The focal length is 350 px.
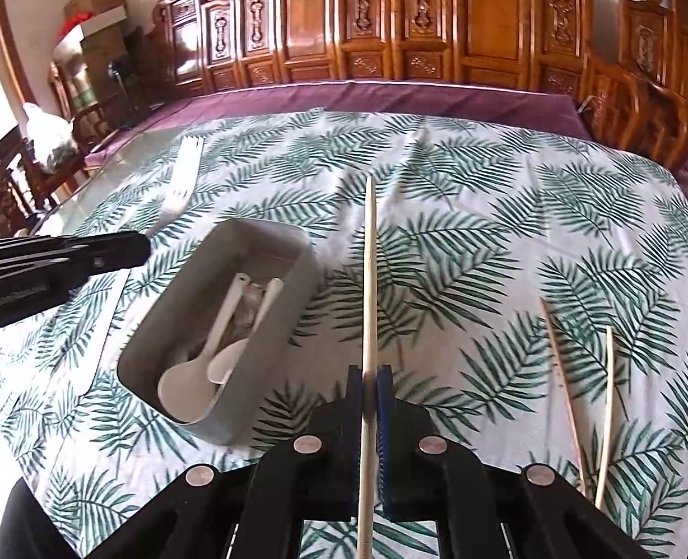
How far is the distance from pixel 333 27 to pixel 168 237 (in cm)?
110.4

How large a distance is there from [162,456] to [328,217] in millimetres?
318

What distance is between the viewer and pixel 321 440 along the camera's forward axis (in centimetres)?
7.9

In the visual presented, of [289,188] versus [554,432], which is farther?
[289,188]

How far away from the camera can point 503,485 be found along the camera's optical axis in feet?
0.210

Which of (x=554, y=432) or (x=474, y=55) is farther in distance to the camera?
(x=474, y=55)

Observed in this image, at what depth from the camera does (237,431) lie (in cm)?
24.8

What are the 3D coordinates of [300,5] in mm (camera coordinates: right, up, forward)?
(-197, 1088, 1048)

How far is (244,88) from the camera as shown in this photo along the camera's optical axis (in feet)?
4.451

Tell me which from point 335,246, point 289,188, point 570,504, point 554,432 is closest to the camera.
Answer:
point 570,504

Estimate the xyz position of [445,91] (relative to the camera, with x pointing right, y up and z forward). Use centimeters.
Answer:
(31.0, 60.5, 95.0)

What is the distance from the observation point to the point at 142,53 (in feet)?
4.666

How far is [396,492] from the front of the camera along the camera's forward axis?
0.216 ft

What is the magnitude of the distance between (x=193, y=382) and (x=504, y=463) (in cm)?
25.6

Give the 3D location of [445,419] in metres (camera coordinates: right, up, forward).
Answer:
(0.076, -0.106, 0.237)

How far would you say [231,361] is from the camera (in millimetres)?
276

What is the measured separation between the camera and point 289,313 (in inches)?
11.76

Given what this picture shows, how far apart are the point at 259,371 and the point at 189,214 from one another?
1.048 ft

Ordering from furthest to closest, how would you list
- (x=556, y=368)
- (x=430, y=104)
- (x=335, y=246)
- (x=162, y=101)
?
1. (x=162, y=101)
2. (x=430, y=104)
3. (x=335, y=246)
4. (x=556, y=368)

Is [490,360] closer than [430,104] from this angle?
Yes

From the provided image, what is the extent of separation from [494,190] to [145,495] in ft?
1.677

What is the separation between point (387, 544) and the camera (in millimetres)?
183

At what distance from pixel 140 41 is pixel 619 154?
2.245m
